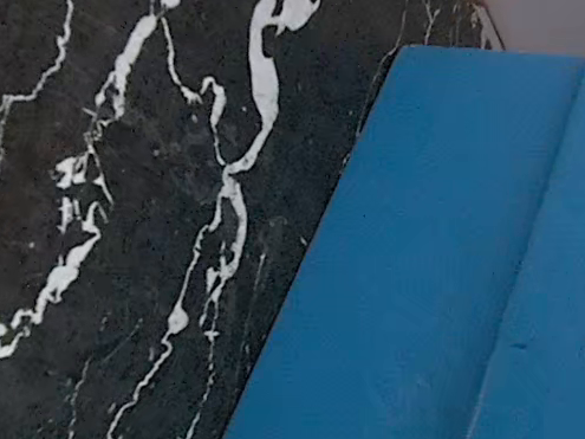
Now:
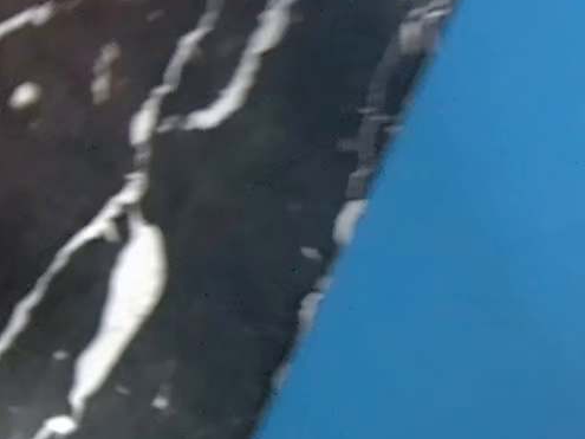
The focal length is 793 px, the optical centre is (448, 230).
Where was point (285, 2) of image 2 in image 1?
out of view
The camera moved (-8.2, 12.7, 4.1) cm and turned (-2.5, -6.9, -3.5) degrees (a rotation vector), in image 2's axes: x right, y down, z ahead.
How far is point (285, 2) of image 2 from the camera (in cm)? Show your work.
In image 1: out of view, so can't triangulate
Depth ≈ 13.4 cm
